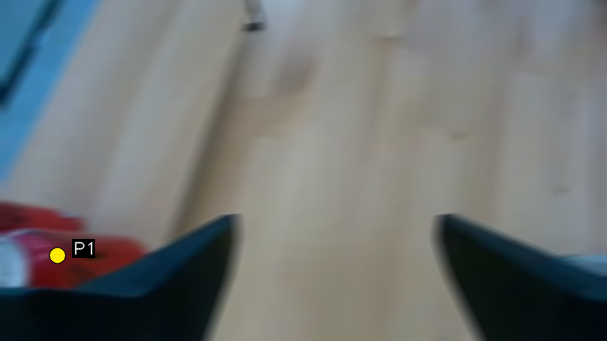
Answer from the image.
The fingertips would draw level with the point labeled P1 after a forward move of 6.7 cm.
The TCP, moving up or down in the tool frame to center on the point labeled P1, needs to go 6.0 cm down.
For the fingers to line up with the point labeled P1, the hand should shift 16.9 cm left.
